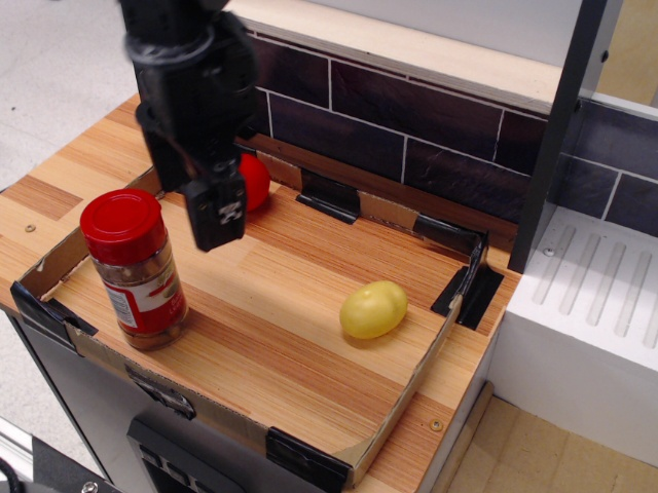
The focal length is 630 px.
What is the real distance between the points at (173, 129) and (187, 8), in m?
0.060
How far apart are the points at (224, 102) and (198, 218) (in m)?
0.059
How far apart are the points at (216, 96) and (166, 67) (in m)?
0.034
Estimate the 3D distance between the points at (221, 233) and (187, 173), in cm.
6.0
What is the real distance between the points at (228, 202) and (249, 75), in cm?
6.3
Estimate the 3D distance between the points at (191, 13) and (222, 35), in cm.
2.1
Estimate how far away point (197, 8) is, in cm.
27.0
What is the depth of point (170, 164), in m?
0.367
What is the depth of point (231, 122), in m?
0.313
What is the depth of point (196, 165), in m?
0.318
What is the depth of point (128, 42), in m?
0.277
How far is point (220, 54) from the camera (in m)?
0.288
